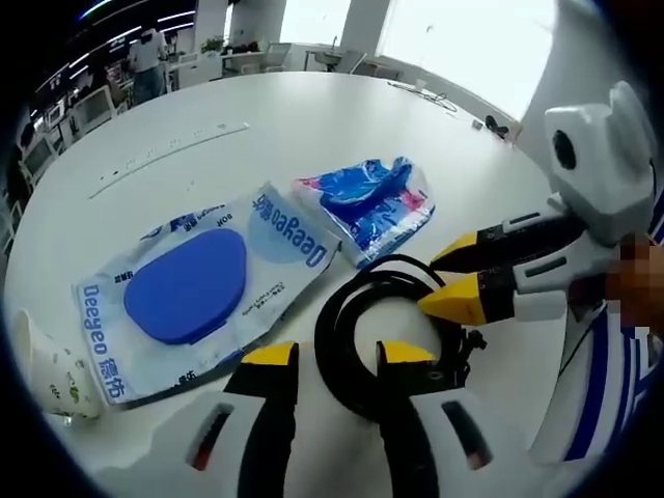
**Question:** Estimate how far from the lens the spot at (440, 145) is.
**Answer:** 16.2 in, roughly.

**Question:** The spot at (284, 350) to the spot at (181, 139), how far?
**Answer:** Approximately 14.1 in.

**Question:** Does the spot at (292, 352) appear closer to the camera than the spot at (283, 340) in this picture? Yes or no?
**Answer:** Yes.

